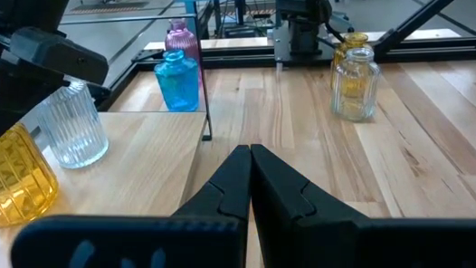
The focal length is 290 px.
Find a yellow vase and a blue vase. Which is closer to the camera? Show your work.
Yellow vase: at (4, 172), depth ≈ 25.4 cm
Blue vase: at (176, 71), depth ≈ 45.8 cm
Comparison: 25.4 < 45.8
Answer: yellow vase
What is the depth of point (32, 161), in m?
0.269
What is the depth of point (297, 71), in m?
0.586
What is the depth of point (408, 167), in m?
0.347
